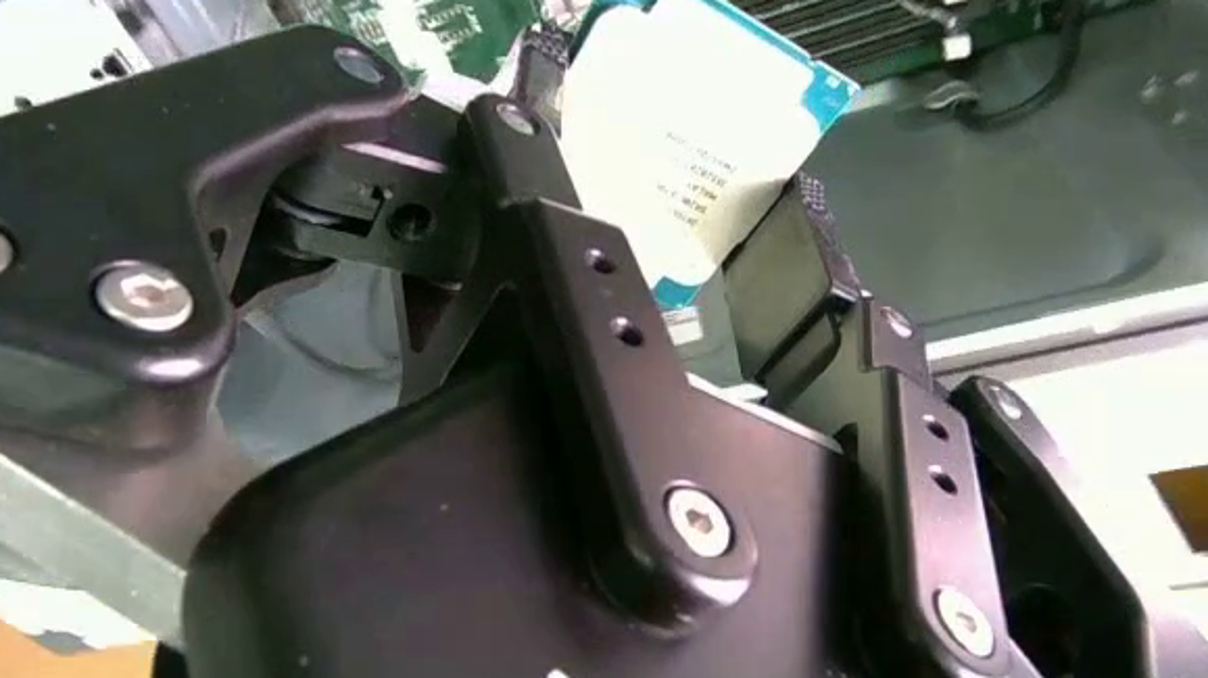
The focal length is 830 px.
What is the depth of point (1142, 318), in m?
0.195
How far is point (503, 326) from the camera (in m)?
0.084
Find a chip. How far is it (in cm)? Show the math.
Location: (710, 117)
Edge pixels: (568, 73), (762, 196)
Span in the image = √((762 - 568)² + (196 - 73)²) = 230 px
True span ≈ 3.8 cm
Depth = focal length × true span / span in the image = 830 × 3.8 / 230 = 13.7 cm
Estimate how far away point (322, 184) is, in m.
0.094
